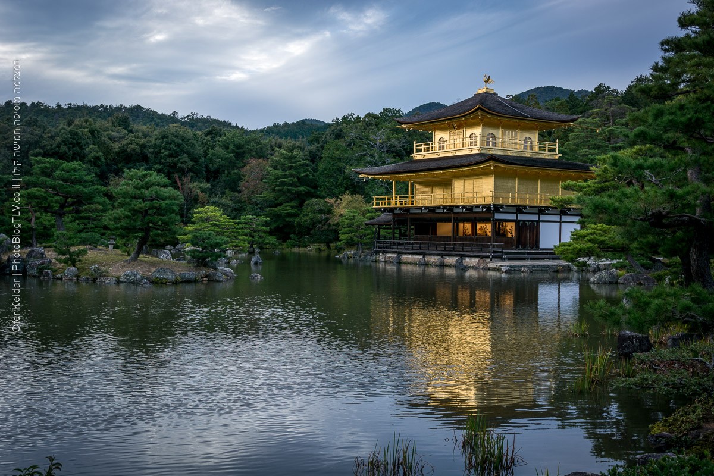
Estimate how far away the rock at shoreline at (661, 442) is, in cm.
718.4
